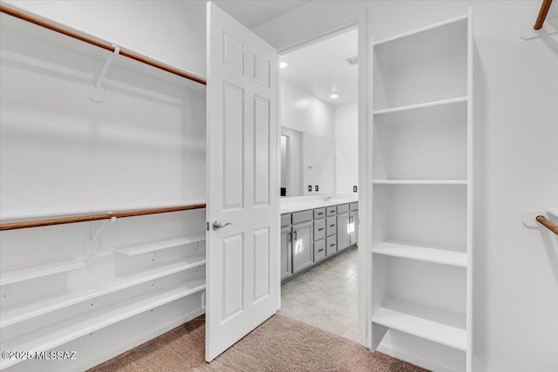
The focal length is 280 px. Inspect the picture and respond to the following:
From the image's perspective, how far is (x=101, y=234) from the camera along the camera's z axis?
1.81 m

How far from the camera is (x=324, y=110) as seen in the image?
5.25m

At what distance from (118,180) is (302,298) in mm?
2047

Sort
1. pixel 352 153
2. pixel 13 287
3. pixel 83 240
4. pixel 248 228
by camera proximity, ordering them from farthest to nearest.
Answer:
pixel 352 153, pixel 248 228, pixel 83 240, pixel 13 287

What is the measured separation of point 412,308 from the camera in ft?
5.90

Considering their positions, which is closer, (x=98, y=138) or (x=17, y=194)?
(x=17, y=194)

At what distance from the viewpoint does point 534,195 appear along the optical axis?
149cm

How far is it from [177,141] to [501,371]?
2.59 meters

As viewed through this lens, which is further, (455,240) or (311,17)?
(311,17)

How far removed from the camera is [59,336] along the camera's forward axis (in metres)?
1.48

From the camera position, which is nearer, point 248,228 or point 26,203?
point 26,203

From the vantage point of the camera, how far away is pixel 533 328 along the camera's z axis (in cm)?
148

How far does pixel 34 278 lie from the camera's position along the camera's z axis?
1.43m

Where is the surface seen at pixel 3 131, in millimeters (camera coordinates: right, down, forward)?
(-1424, -279, 1448)

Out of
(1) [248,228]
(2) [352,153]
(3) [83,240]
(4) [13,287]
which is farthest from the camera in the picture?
(2) [352,153]

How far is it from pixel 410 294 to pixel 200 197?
178cm

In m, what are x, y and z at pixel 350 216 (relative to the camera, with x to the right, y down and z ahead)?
(1.22, 0.52, 4.75)

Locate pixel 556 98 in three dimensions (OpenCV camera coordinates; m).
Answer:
(1.42, -0.45, 1.44)

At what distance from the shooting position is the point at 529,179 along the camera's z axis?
1.50 metres

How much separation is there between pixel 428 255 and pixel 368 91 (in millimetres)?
1105

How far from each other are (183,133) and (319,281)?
2.30m

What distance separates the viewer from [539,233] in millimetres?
1481

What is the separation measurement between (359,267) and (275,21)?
7.33 feet
